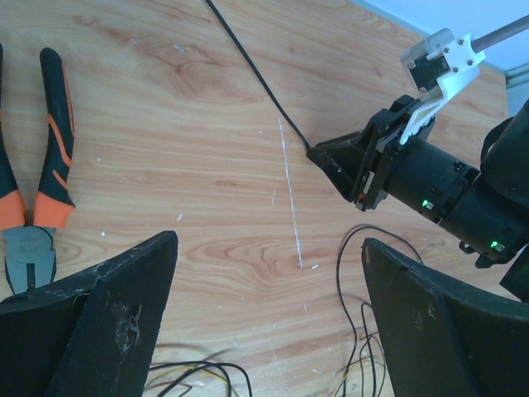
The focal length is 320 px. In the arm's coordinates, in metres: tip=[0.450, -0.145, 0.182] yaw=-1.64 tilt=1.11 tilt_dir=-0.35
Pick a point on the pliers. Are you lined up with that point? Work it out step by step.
Pliers: at (30, 256)
Spot straight below the gripper: (178, 246)
Gap right in the image ≈ -0.107 m
Gap up in the image ≈ -0.012 m
Image right, in the arm's axes = (cos(yaw), sin(yaw)) = (cos(-1.64), sin(-1.64)) = (-0.069, -0.998)
Image up, in the arm's axes = (-sin(yaw), cos(yaw)) = (0.998, -0.069)
Move = gap right × image right + gap up × image up = -0.107 × (-0.069, -0.998) + (-0.012) × (0.998, -0.069) = (-0.005, 0.108) m
New position = tip + move = (0.450, -0.145) + (-0.005, 0.108) = (0.445, -0.037) m
Length of the move = √((-0.005)² + 0.108²) = 0.108 m
Lined up (within 0.02 m)? 0.108 ≥ 0.02, so no
